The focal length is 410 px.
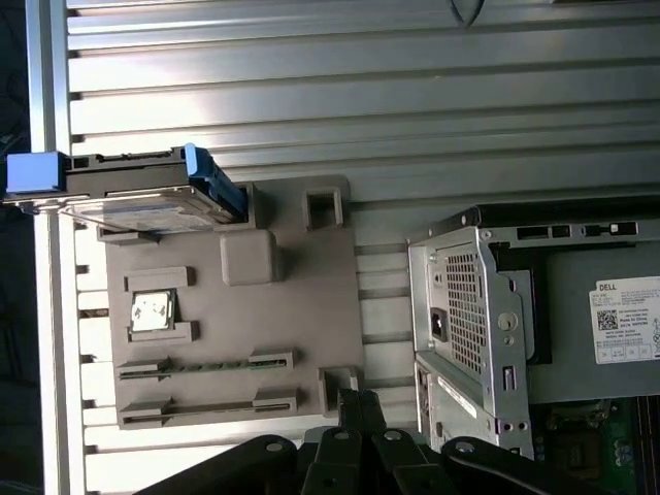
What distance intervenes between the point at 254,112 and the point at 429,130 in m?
0.16

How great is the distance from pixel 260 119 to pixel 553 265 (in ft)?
0.90

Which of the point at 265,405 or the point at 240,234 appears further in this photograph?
the point at 265,405

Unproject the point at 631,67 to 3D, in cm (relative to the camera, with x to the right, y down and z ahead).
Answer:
(28.3, -17.4, 37.8)

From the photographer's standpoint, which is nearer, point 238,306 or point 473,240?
point 473,240

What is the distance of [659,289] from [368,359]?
218 mm

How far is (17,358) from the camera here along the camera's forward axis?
3.751 ft

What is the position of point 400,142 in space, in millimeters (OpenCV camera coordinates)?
(65, -100, 372)

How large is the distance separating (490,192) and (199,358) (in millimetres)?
299

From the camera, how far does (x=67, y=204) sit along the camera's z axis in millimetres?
221

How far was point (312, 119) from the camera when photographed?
37.2 cm

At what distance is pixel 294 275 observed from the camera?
14.09 inches

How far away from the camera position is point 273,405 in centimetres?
33.3

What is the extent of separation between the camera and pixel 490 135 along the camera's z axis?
1.224 feet

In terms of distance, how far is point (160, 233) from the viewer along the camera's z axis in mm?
348

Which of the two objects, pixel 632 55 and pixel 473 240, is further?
pixel 632 55

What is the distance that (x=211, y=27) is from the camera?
1.228 feet

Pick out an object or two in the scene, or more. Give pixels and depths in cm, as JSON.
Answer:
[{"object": "grey fixture plate", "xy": [309, 278], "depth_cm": 35.8}, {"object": "processor chip", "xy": [153, 311], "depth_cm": 34.5}]
